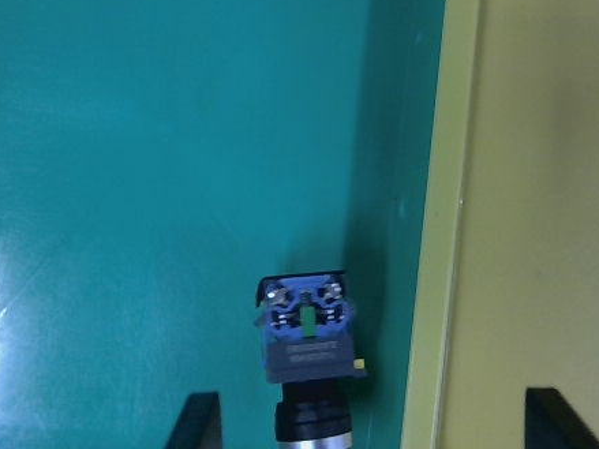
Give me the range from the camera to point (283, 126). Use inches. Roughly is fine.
The estimated depth of point (283, 126) from the camera is 11 inches.
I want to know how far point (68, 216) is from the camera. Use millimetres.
From the lens, point (68, 216) is about 279 millimetres away.
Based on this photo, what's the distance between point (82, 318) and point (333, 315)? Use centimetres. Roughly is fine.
The Euclidean distance from point (82, 318) to point (333, 315) measures 11 centimetres.
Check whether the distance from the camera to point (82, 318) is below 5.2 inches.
no
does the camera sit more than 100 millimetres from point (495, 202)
yes
